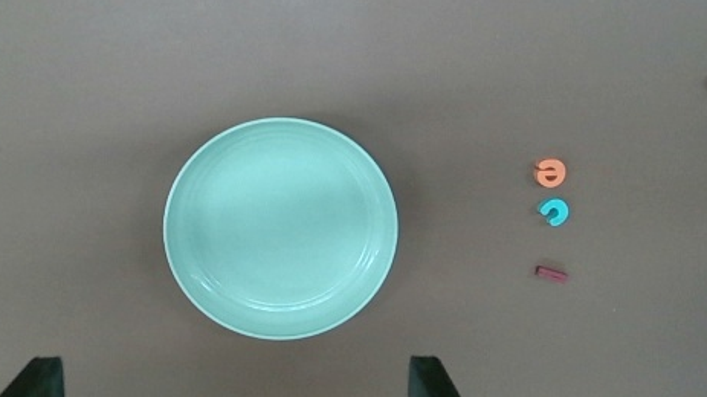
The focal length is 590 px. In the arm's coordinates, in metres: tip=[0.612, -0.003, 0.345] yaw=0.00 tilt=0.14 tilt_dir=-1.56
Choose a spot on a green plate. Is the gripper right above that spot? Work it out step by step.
Green plate: at (281, 225)
Going straight down, the gripper lands at: (262, 130)
Error right in the picture ≈ 0.015 m
Error up in the picture ≈ -0.085 m
Picture right, in the arm's axes = (cos(yaw), sin(yaw)) = (cos(0.00), sin(0.00)) = (1.000, 0.000)
Picture up, in the arm's axes = (-sin(yaw), cos(yaw)) = (0.000, 1.000)
Move = error right × picture right + error up × picture up = 0.015 × (1.000, 0.000) + (-0.085) × (0.000, 1.000) = (0.015, -0.085) m
Goal = tip + move = (0.612, -0.003) + (0.015, -0.085) = (0.627, -0.088) m
Distance to move = √(0.015² + (-0.085)²) = 0.086 m
Lined up (within 0.02 m)? 0.086 ≥ 0.02, so no
